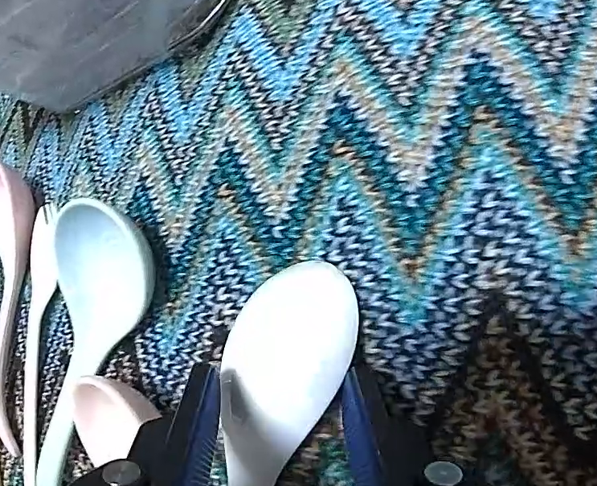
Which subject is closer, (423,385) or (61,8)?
(423,385)

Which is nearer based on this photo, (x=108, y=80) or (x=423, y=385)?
(x=423, y=385)

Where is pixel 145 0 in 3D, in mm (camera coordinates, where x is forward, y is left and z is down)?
(159, 55, -88)

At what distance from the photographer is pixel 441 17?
13.4 cm

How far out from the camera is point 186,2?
16.8cm

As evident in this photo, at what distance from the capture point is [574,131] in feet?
0.359

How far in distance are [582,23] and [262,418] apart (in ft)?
0.472

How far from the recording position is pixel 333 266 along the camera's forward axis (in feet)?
0.449

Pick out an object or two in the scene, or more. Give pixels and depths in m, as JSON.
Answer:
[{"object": "white spoon", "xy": [284, 394], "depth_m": 0.133}]

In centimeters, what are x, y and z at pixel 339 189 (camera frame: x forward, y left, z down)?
(14.1, -1.2, -1.5)

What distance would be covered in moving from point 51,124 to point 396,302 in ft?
0.693

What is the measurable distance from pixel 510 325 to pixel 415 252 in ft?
0.103

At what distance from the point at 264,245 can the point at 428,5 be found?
91 millimetres

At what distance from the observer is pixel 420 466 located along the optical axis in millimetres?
79

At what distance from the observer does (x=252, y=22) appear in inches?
6.85

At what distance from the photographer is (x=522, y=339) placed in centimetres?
10.8

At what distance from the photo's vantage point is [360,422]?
0.094m

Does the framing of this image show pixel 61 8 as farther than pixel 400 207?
Yes
